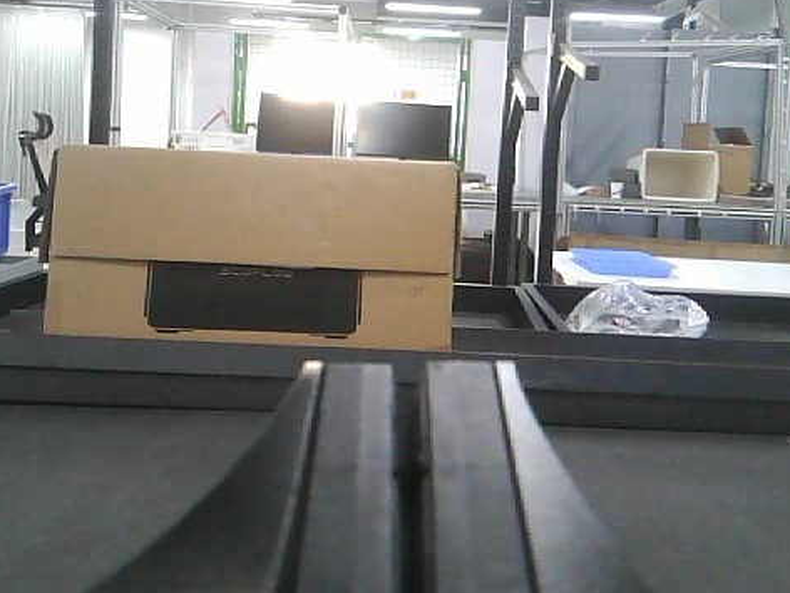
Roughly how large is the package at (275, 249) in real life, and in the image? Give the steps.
Physical span ≈ 45.8 cm
Edges: (52, 239), (452, 257)
Apparent span = √((452 − 52)² + (257 − 239)²) = 400 px
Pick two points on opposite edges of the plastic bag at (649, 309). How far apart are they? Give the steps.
Physical span ≈ 25.7 cm
Edges: (579, 306), (706, 312)
Apparent span = √((706 − 579)² + (312 − 306)²) = 127 px
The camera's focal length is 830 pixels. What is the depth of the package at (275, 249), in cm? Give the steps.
Distance from the camera = focal length × physical span ÷ apparent span = 830 × 45.8 ÷ 400 = 95.0 cm
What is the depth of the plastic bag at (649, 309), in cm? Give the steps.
Distance from the camera = focal length × physical span ÷ apparent span = 830 × 25.7 ÷ 127 = 168.0 cm
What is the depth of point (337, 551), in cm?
7.7
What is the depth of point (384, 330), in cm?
99.3
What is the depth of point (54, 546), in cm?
63.5
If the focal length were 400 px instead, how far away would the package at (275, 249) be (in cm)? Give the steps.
Distance from the camera = focal length × physical span ÷ apparent span = 400 × 45.8 ÷ 400 = 45.8 cm
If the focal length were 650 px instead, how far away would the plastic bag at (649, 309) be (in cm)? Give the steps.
Distance from the camera = focal length × physical span ÷ apparent span = 650 × 25.7 ÷ 127 = 131.5 cm
